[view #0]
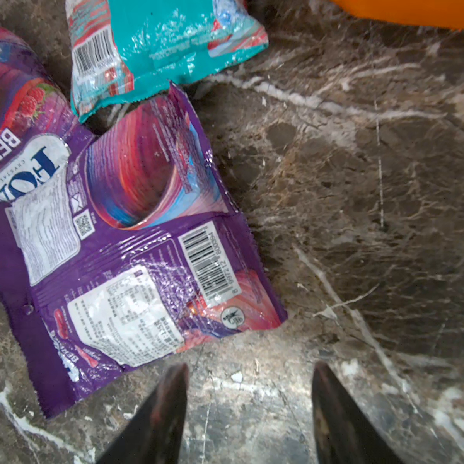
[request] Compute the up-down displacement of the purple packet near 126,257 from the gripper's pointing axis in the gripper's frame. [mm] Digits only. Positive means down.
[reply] -17
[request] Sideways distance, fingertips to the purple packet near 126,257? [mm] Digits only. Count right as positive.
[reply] -60
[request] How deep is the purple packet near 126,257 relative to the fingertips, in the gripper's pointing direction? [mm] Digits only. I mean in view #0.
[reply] 49
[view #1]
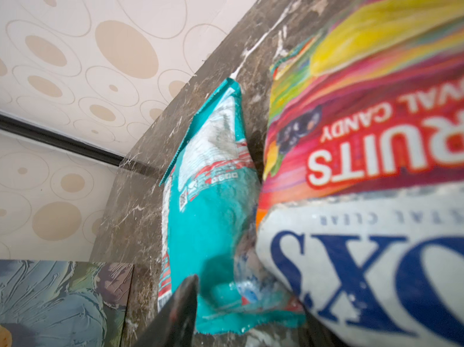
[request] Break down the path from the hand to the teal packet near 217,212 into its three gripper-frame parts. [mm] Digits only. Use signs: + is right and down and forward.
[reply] -13, -28, 17
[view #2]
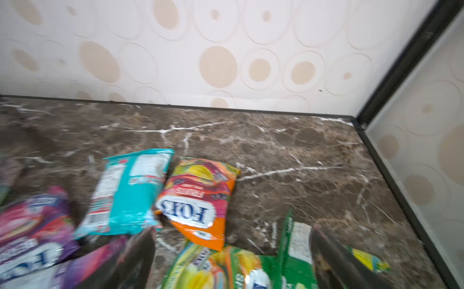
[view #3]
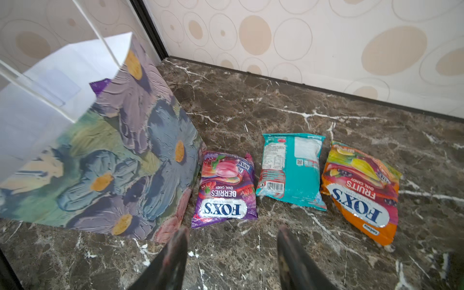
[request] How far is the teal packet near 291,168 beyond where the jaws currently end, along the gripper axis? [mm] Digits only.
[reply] 209
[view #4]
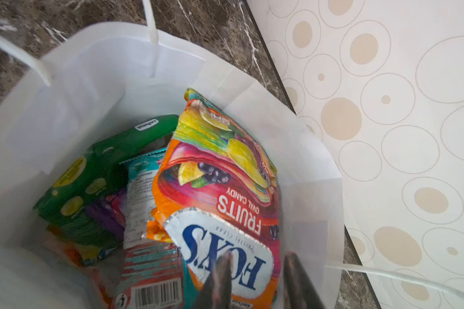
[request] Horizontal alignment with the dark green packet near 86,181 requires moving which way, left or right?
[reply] left
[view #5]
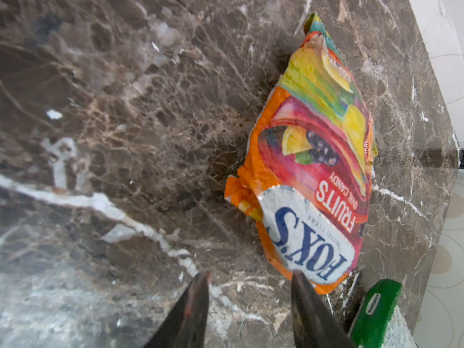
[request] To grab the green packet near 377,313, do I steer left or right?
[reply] right
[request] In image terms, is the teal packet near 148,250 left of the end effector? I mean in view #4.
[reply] Yes
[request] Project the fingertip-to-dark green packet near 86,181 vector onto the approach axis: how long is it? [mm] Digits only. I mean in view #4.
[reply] 87
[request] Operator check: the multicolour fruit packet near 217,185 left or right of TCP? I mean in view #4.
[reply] left
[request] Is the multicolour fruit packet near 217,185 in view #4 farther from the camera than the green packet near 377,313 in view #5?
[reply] No
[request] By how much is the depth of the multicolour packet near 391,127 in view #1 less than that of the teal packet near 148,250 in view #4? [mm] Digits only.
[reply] 117
